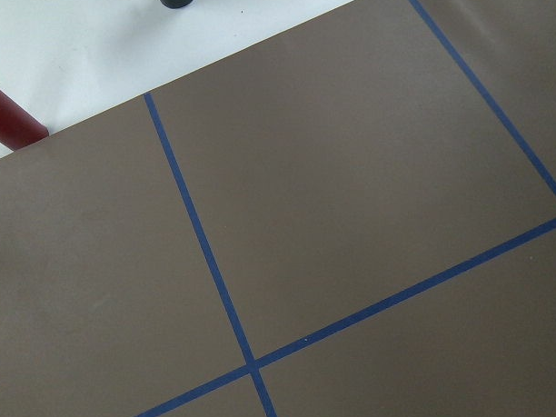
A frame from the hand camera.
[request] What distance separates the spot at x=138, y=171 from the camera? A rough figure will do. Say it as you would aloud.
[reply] fifty-six centimetres
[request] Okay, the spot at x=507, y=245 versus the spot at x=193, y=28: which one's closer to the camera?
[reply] the spot at x=507, y=245
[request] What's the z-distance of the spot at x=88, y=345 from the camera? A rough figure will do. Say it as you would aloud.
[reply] forty-nine centimetres
